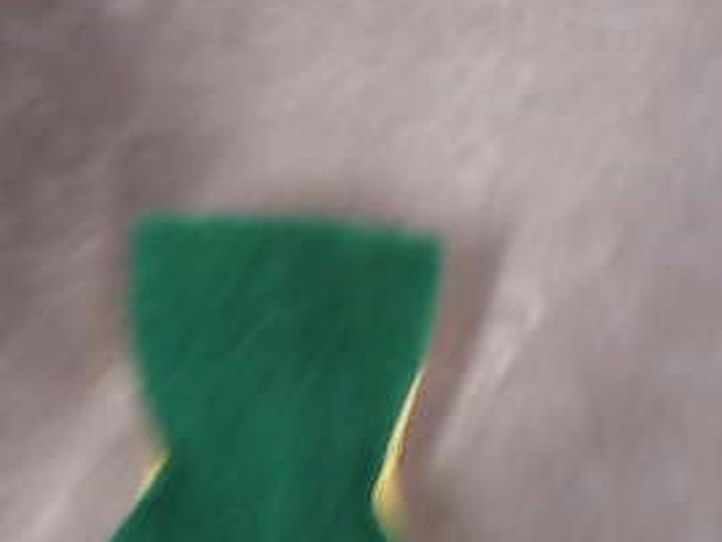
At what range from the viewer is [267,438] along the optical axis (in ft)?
0.818

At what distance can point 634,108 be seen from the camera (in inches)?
11.90

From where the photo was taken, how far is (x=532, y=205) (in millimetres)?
296

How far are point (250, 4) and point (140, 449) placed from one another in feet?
0.386

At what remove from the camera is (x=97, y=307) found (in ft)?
0.956

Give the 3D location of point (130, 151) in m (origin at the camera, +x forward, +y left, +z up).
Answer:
(0.304, 0.058, 0.030)

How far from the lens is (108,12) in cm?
31.6

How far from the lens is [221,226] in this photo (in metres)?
0.262

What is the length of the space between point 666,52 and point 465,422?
101 mm

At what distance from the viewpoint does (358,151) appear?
0.302 meters

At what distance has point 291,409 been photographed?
24.9cm

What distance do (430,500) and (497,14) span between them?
0.397 ft

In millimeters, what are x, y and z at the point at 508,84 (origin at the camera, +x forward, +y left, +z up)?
(306, -35, 44)

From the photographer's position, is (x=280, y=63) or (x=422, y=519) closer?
(x=422, y=519)

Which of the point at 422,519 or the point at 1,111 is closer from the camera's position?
the point at 422,519

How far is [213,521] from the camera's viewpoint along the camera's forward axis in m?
0.246

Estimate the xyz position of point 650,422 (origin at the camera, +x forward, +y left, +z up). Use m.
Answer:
(0.278, -0.064, -0.034)

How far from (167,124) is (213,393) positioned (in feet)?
0.275

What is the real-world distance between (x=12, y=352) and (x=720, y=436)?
16.4 centimetres
